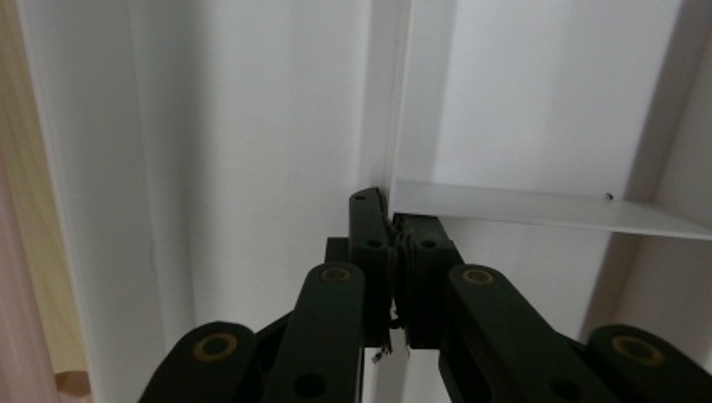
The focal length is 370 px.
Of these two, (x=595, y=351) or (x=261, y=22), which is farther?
(x=261, y=22)

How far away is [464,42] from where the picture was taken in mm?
120

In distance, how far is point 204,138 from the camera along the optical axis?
0.129 meters

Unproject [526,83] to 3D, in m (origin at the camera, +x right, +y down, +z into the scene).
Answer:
(0.058, -0.040, 0.123)

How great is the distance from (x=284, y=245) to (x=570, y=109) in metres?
0.114

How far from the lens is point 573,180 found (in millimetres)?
130

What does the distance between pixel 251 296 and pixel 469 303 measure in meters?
0.105

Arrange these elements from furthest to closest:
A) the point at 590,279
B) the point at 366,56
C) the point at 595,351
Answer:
the point at 590,279 > the point at 366,56 > the point at 595,351

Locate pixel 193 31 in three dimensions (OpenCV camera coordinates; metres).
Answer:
(-0.054, -0.057, 0.121)

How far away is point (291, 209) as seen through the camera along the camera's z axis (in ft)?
0.451

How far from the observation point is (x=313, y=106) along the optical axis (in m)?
0.127

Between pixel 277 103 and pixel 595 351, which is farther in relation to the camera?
pixel 277 103

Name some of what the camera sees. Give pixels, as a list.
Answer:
- thin divider [538, 207]

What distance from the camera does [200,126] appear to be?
129 mm

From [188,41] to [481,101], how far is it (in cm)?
10.1

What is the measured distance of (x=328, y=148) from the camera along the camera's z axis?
0.429ft

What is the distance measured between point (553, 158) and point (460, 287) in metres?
0.087

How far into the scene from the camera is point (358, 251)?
0.077 m
